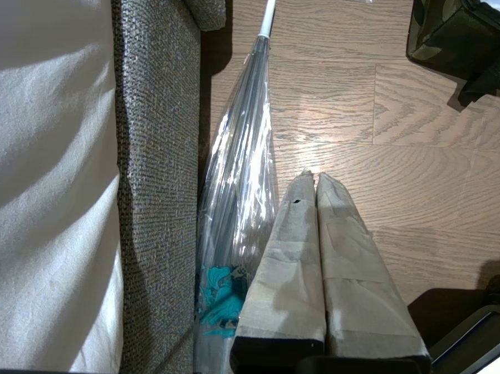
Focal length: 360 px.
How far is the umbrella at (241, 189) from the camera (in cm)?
54.7
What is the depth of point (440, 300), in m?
0.591
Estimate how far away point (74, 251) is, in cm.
20.7
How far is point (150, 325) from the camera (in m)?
0.319
